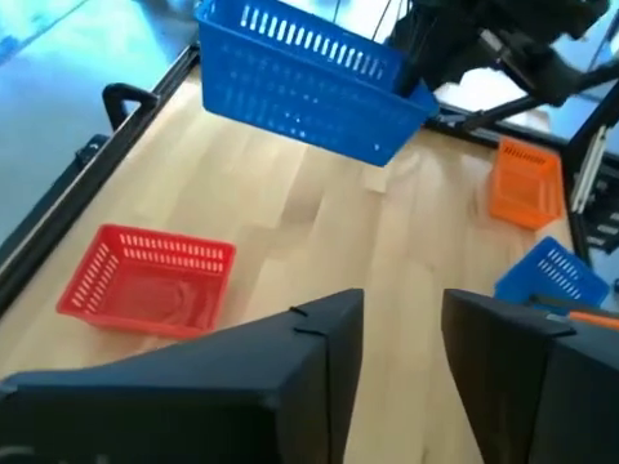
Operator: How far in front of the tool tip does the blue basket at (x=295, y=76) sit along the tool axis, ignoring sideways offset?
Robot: around 0.200m
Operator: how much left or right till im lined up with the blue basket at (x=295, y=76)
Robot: left 0.058m
